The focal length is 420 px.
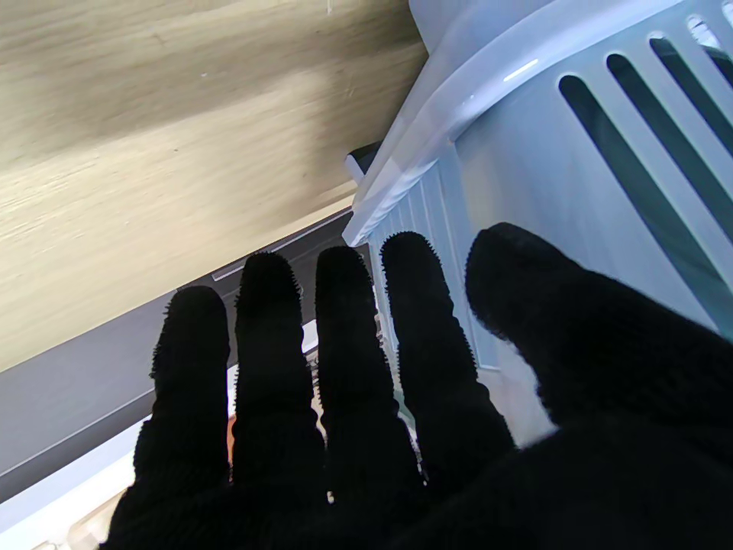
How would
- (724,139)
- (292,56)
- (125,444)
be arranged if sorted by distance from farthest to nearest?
(125,444), (292,56), (724,139)

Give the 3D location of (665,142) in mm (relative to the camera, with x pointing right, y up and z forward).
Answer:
(97, 43, 139)

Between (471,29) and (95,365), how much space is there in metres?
0.52

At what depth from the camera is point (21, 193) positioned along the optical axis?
0.17 m

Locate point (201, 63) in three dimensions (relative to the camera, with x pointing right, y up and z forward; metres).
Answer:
(-0.063, 0.080, 0.155)

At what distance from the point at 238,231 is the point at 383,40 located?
22.4cm

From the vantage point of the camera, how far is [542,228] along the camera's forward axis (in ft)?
0.46

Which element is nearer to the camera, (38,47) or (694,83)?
(38,47)

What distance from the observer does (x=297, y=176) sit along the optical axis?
325 millimetres

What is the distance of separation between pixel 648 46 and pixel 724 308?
92mm

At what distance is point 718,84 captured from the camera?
0.15m

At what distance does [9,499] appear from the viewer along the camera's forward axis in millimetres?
436

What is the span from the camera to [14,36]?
10.6 cm

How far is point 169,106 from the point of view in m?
0.17

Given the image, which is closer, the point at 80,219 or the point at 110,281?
the point at 80,219

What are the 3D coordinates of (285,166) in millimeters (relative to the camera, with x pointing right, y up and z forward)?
(-58, 76, 292)

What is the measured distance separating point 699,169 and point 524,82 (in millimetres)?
63

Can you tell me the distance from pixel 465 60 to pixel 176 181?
0.16 metres

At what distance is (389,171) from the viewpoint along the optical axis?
0.665 feet

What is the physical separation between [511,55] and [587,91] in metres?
0.03

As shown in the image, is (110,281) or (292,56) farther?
(110,281)

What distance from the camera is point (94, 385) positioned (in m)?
0.47

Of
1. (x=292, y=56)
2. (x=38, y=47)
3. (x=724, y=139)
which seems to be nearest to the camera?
(x=38, y=47)
